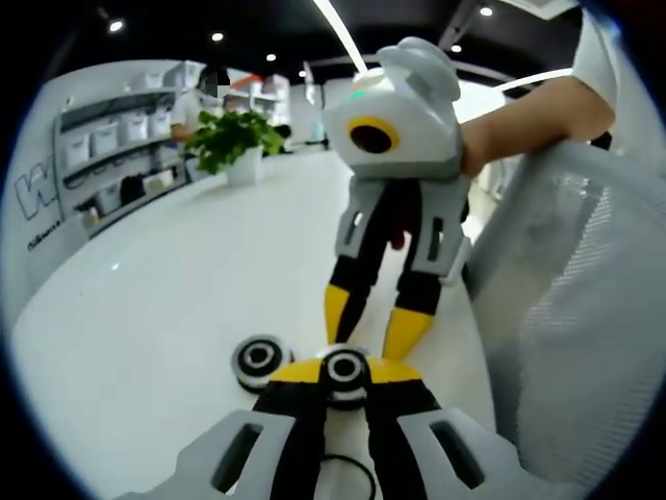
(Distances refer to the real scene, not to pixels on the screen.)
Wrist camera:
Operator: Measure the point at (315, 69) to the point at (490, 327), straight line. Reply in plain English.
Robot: Measured point to point, the point at (315, 69) and the point at (490, 327) are 589.9 cm apart.
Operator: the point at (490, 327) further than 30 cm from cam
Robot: No.
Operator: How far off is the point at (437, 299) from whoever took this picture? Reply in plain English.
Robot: The camera sees the point at (437, 299) at a depth of 11.3 cm.
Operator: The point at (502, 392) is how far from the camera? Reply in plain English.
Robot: The point at (502, 392) lies at roughly 10.8 cm from the camera.
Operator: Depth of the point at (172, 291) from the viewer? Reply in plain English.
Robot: The scene depth at the point at (172, 291) is 21.1 cm.
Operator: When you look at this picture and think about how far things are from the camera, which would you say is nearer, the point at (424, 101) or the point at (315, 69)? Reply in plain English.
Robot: Between the point at (315, 69) and the point at (424, 101), the nearer to the camera turns out to be the point at (424, 101).
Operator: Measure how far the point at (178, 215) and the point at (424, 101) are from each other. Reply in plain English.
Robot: The real-world distance between the point at (178, 215) and the point at (424, 101) is approximately 64.0 cm.
